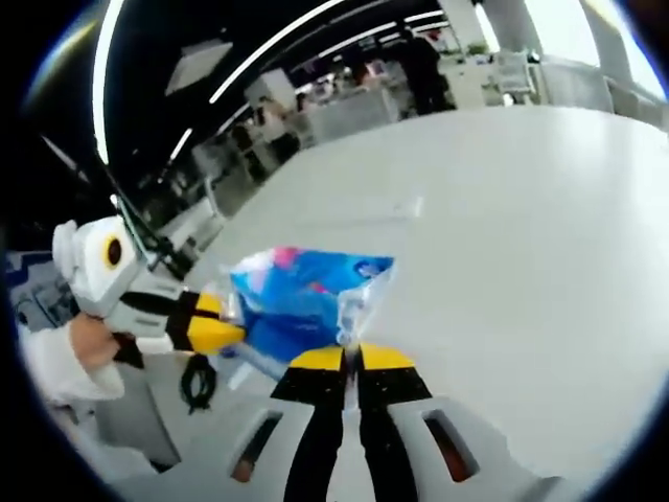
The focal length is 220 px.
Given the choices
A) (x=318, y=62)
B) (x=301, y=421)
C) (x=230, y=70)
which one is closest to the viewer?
(x=301, y=421)

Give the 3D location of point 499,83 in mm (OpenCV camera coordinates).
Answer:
(1871, -1985, 1674)

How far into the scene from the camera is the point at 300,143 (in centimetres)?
294.2

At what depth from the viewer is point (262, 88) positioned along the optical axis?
10.878ft

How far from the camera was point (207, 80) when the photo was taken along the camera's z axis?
259.3 cm

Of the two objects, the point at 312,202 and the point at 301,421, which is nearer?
the point at 301,421

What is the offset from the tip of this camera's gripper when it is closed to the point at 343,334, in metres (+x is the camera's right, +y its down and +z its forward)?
(-0.013, -0.011, -0.024)

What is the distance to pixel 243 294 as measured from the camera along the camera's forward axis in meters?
0.158

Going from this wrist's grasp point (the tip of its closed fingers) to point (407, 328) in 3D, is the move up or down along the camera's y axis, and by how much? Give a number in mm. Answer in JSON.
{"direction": "down", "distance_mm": 37}

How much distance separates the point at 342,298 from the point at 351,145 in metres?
0.765

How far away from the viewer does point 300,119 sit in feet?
8.969

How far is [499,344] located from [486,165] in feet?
1.117

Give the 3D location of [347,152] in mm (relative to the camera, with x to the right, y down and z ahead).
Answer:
(2, -325, 733)

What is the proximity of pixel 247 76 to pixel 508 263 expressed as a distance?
5.018 metres

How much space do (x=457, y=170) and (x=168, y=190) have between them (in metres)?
5.468

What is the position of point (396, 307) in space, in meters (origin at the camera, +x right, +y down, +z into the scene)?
(0.058, 0.074, 0.247)

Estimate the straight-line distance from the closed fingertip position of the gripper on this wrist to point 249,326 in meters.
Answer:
0.094

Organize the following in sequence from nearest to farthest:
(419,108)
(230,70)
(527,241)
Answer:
(527,241) → (419,108) → (230,70)

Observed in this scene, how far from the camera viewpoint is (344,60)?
2394mm

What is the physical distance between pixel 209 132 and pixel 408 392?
5283 millimetres

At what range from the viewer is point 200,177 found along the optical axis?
401.8cm

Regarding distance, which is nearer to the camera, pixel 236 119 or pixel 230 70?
pixel 230 70

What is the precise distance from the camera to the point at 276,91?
11.271ft

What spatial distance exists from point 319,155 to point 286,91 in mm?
3859

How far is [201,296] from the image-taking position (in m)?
0.164

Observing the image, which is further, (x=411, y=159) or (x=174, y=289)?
(x=411, y=159)

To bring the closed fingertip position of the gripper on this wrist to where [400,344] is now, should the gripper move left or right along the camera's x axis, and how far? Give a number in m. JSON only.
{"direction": "right", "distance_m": 0.046}
